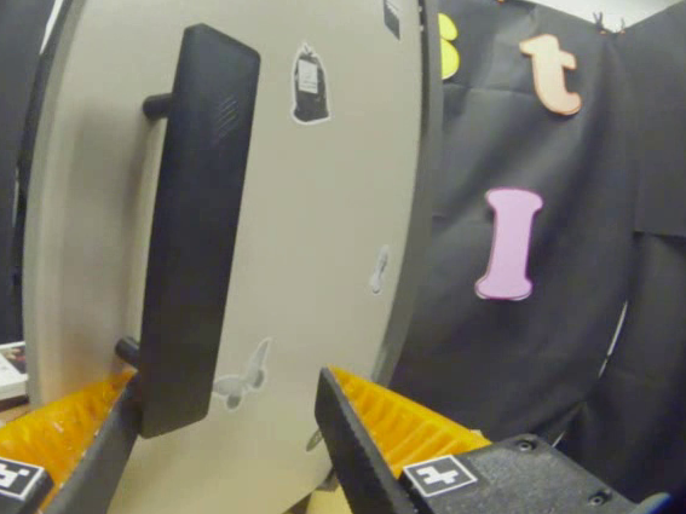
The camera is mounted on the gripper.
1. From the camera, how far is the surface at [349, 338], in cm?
around 34.6 cm
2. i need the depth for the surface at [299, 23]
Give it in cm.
around 18.7 cm
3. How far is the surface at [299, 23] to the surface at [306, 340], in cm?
around 23.4 cm
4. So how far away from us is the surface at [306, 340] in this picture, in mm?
around 271 mm
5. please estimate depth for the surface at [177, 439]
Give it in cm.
around 16.9 cm
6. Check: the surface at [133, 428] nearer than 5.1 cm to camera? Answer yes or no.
no
